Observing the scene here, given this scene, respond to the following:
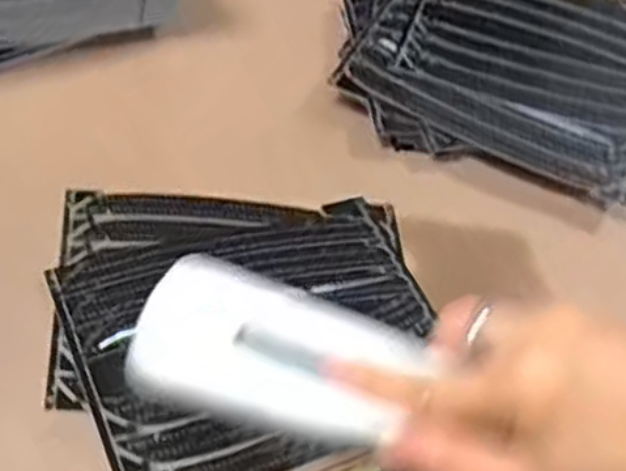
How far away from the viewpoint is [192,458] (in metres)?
0.335

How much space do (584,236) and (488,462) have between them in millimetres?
180

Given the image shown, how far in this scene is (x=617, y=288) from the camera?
1.462 ft

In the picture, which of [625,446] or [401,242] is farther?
[401,242]

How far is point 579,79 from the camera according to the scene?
52.1cm

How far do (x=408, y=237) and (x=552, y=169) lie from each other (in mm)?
88

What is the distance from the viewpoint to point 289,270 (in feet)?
1.338

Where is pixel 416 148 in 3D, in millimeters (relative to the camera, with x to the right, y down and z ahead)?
(51, -44, 475)

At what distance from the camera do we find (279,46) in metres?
0.515

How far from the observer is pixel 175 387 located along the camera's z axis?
1.075ft

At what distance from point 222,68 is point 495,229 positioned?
0.170 meters

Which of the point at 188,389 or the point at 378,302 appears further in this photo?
the point at 378,302

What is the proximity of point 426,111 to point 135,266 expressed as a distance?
0.602 feet

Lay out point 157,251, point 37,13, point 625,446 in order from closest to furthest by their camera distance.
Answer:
point 625,446 < point 157,251 < point 37,13

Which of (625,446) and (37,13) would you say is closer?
(625,446)

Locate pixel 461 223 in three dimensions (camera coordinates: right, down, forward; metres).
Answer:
(0.071, -0.005, 0.452)

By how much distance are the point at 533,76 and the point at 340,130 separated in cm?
11.8

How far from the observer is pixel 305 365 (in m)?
0.338

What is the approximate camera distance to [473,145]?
1.570ft

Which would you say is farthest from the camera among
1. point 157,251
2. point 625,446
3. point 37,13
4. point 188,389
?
point 37,13

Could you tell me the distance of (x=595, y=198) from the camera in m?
0.469

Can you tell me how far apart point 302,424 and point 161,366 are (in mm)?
56

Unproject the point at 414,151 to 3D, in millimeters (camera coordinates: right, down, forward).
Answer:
(50, -43, 474)
